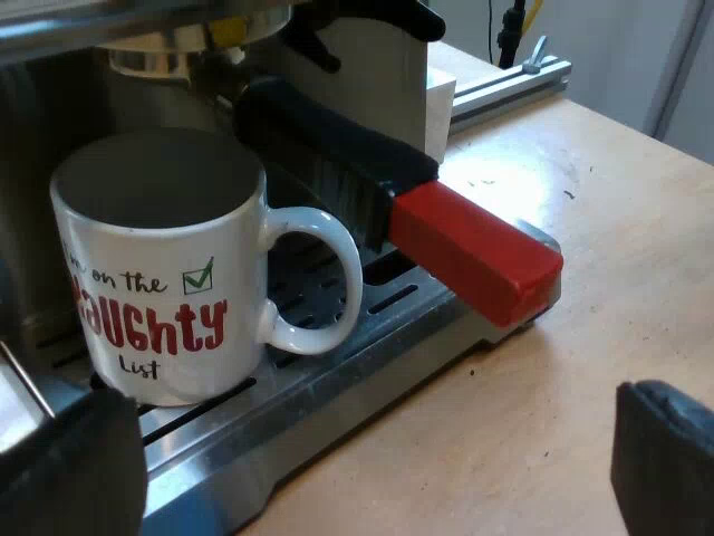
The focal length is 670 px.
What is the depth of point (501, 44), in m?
1.107
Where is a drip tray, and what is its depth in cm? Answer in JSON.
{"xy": [219, 455], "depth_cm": 28.5}
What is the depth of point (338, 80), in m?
0.390
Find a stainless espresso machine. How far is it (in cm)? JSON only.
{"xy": [93, 69], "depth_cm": 28.2}
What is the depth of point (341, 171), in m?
0.195
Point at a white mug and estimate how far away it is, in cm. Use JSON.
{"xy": [167, 223], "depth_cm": 25.6}
